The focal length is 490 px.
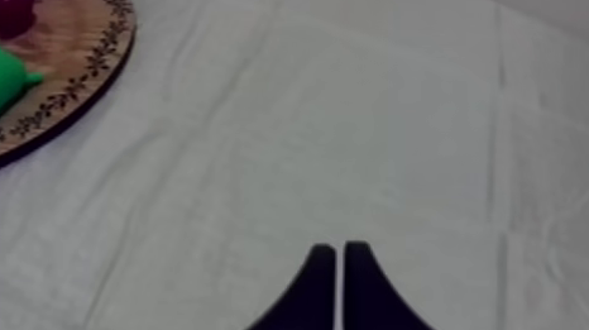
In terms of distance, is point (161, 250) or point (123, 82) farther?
point (123, 82)

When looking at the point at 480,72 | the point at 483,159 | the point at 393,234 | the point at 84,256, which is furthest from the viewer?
the point at 480,72

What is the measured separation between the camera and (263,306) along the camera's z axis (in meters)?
0.274

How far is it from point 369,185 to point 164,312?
0.166 m

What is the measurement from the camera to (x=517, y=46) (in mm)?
507

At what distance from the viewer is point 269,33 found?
1.456 feet

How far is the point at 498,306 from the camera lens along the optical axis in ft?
0.964

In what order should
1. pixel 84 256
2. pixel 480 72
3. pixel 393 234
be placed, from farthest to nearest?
pixel 480 72 → pixel 393 234 → pixel 84 256

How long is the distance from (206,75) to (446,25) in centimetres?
27.1

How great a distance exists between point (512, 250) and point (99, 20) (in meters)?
0.397

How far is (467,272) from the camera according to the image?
1.010 feet

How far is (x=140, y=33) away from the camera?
422 mm

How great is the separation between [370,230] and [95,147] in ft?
0.667

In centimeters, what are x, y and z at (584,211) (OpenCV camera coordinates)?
(24.2, 4.0, 36.0)

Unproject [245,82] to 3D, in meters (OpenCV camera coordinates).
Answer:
(-0.040, -0.067, 0.397)

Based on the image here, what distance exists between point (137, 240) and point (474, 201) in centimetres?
24.0

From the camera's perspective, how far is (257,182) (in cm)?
33.5

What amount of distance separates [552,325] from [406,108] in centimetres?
21.2

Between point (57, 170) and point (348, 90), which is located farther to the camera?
point (348, 90)

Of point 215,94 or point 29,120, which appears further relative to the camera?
point 215,94

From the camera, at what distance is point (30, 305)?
0.255 metres

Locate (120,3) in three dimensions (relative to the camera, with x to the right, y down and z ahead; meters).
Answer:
(-0.169, -0.152, 0.430)

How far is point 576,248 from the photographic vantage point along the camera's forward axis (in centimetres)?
33.2
